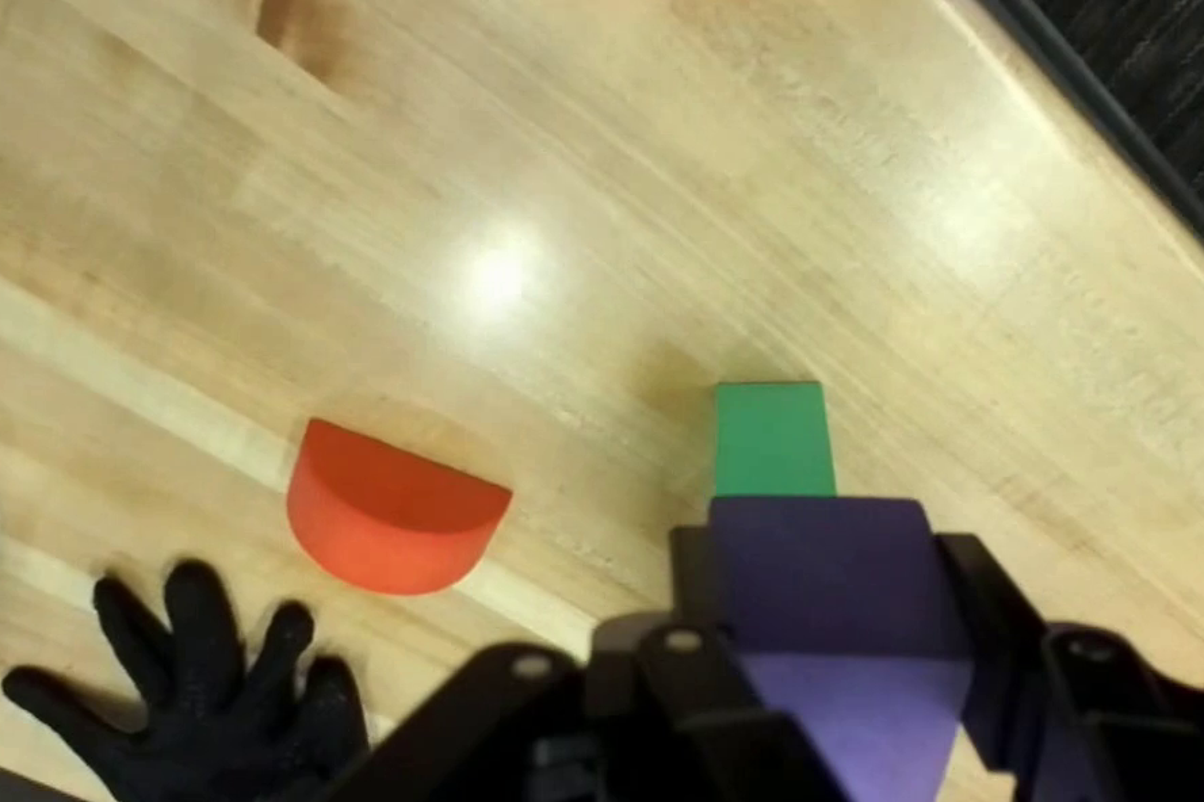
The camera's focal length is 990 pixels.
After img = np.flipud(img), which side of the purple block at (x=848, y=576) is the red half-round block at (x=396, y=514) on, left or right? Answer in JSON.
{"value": "left"}
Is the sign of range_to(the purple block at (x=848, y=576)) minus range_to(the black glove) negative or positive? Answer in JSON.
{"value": "negative"}
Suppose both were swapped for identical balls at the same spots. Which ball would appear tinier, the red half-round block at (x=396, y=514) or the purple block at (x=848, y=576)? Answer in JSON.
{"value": "the red half-round block"}
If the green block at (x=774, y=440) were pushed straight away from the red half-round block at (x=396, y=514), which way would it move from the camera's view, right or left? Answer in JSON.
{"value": "right"}
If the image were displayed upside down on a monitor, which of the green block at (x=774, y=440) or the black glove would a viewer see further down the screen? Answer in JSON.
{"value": "the green block"}
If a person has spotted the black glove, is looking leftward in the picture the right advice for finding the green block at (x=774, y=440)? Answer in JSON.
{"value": "no"}
